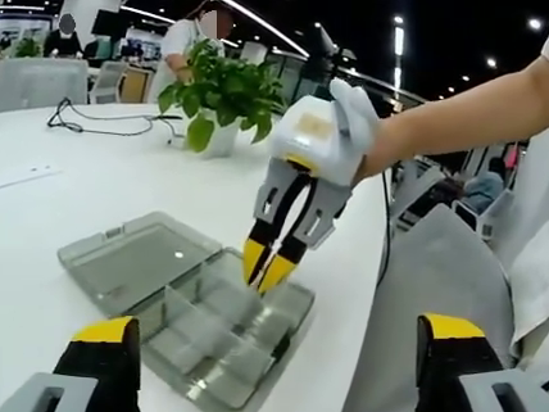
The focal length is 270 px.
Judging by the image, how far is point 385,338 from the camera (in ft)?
0.98

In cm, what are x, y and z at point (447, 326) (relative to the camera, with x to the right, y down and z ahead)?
(6.8, 4.8, 8.3)

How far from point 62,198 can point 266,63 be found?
60.0 centimetres

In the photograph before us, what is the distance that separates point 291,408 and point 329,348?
0.09 m

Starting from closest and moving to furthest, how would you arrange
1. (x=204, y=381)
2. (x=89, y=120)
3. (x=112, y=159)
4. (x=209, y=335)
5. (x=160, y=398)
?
1. (x=160, y=398)
2. (x=204, y=381)
3. (x=209, y=335)
4. (x=112, y=159)
5. (x=89, y=120)

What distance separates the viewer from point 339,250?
48.3 cm

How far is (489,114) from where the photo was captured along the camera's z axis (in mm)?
222

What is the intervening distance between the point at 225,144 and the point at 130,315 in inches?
24.04

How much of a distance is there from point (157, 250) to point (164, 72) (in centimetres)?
150.7

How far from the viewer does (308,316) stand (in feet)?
1.01

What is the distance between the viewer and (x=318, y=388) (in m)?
0.22

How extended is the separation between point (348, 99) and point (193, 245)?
0.24 meters

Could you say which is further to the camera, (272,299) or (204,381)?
(272,299)

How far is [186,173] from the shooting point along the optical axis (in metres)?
0.57

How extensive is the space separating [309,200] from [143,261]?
0.19m

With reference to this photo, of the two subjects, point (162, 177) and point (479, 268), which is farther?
point (162, 177)

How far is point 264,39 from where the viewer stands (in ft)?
15.70

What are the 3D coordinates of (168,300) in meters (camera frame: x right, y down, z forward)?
(-0.096, 0.086, 0.222)

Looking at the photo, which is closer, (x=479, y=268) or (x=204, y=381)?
(x=204, y=381)

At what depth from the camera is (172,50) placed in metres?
1.29

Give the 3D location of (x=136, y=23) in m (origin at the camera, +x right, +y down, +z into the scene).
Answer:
(-2.753, -3.611, 3.964)

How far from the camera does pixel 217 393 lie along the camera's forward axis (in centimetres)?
18.5

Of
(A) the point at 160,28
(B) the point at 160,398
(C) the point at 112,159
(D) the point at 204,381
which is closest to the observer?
(B) the point at 160,398
